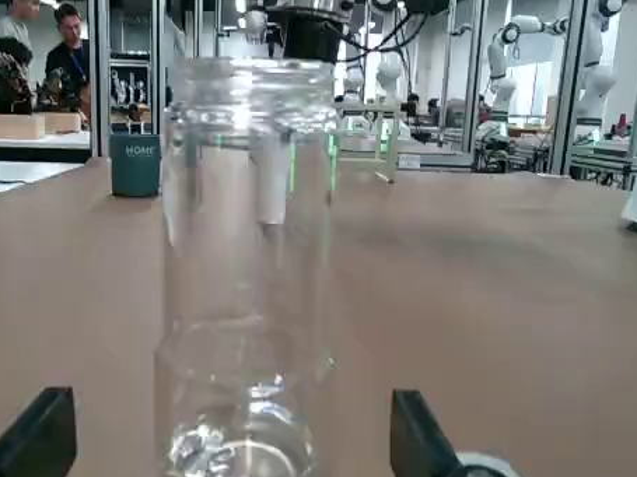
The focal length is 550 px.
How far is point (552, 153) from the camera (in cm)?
146.9
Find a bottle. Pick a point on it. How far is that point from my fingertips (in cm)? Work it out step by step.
Where the fingertips would meet: pixel (236, 396), depth ≈ 15.6 cm
Bottle: pixel (242, 362), depth ≈ 16.6 cm
Forward = object depth - fingertip depth = 16.6 - 15.6 = 1.0 cm
Right of the fingertips ≈ 0.1 cm
Down from the fingertips ≈ -0.7 cm
Distance = sqrt(forward^2 + right^2 + down^2) = sqrt(1.0^2 + 0.1^2 + (-0.7)^2) = 1.2 cm
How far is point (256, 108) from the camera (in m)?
0.148
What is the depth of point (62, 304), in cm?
40.3
